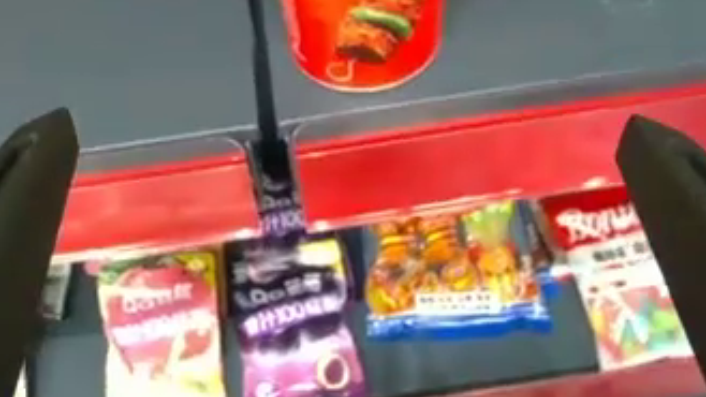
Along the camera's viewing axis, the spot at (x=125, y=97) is 288mm out.
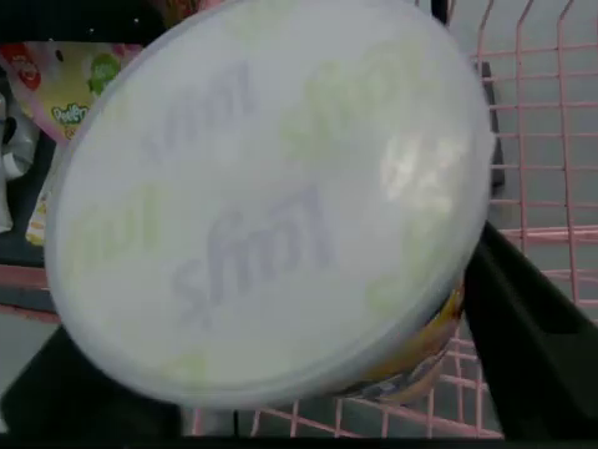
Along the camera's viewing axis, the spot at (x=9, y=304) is 1021mm out.
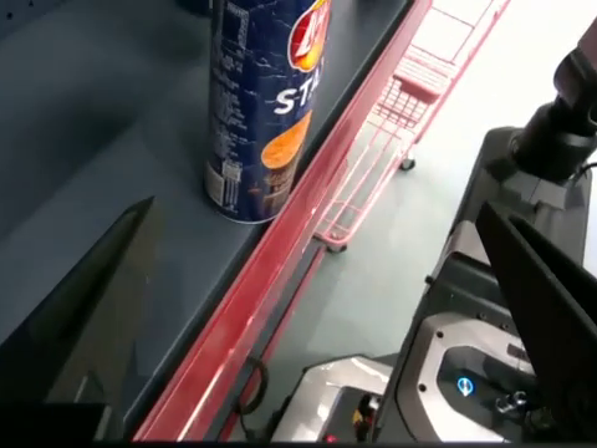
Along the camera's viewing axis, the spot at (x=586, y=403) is 82mm out.
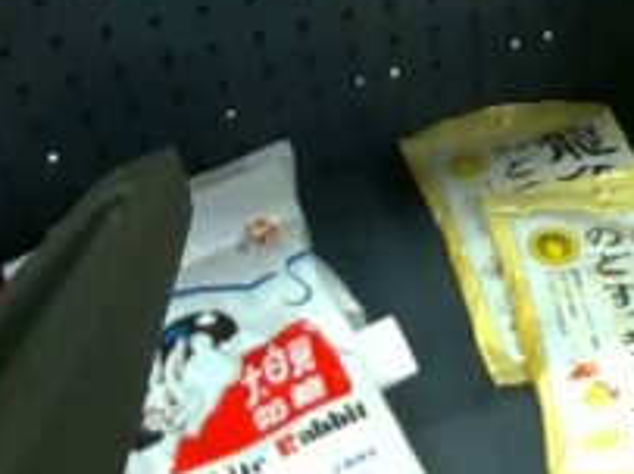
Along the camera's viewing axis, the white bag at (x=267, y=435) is 464mm out.
